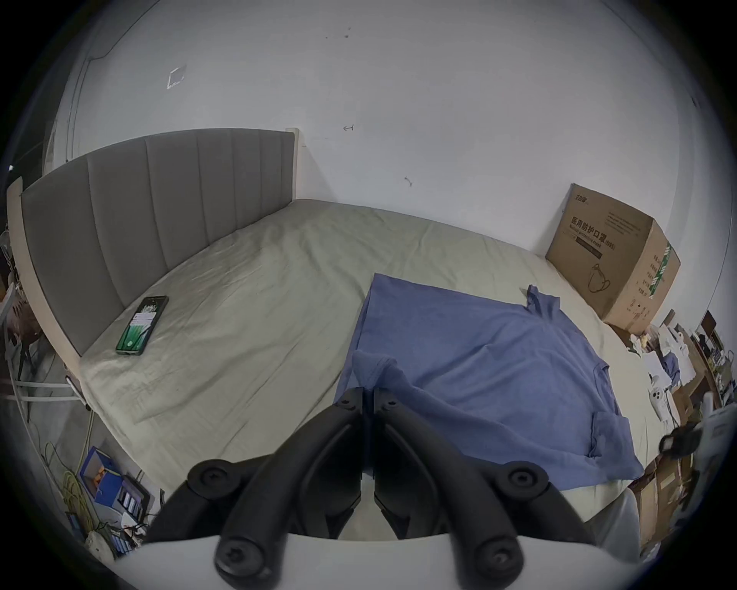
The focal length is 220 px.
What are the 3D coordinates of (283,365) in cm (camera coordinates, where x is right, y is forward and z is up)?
(-11.9, 28.1, -9.8)

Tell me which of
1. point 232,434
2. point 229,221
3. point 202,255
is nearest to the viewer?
point 232,434

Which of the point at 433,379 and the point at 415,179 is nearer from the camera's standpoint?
the point at 433,379

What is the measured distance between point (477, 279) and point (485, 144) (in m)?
0.764

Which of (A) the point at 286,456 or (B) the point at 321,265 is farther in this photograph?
(B) the point at 321,265

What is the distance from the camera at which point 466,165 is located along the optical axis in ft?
2.892

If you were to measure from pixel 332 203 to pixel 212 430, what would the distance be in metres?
1.058

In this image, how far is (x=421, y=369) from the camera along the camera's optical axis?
0.310 metres

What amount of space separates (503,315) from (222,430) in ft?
1.855

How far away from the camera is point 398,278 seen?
51.6 centimetres

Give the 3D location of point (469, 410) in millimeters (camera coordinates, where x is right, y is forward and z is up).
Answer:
(140, 257, -160)

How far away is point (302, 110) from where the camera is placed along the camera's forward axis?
2.644ft

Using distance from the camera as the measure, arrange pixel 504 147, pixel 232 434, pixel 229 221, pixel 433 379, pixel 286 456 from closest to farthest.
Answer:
pixel 286 456
pixel 232 434
pixel 433 379
pixel 229 221
pixel 504 147

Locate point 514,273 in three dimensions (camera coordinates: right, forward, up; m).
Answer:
(0.531, 0.684, 0.083)

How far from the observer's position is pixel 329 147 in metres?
0.921

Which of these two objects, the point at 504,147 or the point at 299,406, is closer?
the point at 299,406

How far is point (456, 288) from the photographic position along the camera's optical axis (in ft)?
1.704

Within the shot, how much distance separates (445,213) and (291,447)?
1172mm

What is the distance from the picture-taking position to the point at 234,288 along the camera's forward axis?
0.394m

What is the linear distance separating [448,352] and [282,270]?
1.268ft

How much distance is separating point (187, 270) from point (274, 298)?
28.3 cm

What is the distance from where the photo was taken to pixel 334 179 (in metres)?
1.019

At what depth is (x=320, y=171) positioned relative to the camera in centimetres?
99.9
